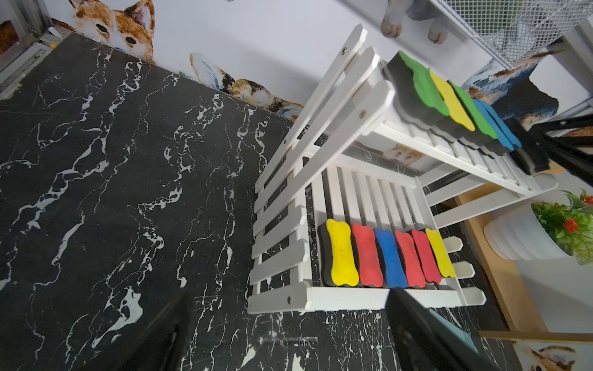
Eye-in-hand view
**Question:** Would you say the surface at <314, 34> or the surface at <193, 343> is farther from the camera? Tell me briefly.
**Answer:** The surface at <314, 34> is further away.

**Question:** Would you say the surface at <166, 105> or the surface at <91, 146> is farther from the camera? Tell me briefly.
**Answer:** The surface at <166, 105> is further away.

**Question:** Would you say the surface at <277, 343> or the surface at <83, 81> is farther from the camera? Tell me briefly.
**Answer:** The surface at <83, 81> is further away.

**Question:** what is distance of the surface at <390, 356> to the camera
(Unit: metres) Tell me briefly.
**Answer:** Looks like 0.372 m.

**Question:** What is the true 3D distance from the surface at <314, 34> to the surface at <277, 343> (metres)? Tell me briefly.
**Answer:** roughly 0.513 m

**Question:** What is the true 3D distance from the surface at <83, 81> to the surface at <91, 146> (metres)? Tell me briefly.
**Answer:** Roughly 0.129 m in a straight line.

